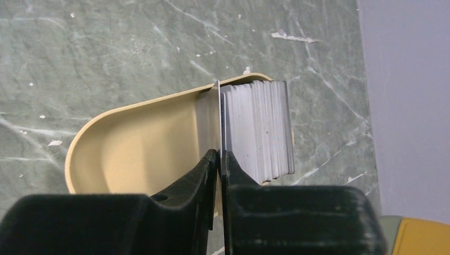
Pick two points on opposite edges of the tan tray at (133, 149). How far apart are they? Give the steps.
True size ~ 10.9 cm
Opposite edges: (65, 169), (197, 135)
Apparent size = sqrt((197 - 65)**2 + (169 - 135)**2) = 136 px
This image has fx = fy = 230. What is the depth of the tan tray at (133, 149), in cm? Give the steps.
Depth = focal length * true size / apparent size = 230 * 10.9 / 136 = 18.4 cm
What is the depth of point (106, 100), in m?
0.183
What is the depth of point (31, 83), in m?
0.157
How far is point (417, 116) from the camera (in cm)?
36.1
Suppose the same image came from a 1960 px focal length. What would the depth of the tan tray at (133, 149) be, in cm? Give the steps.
Depth = focal length * true size / apparent size = 1960 * 10.9 / 136 = 157.1 cm
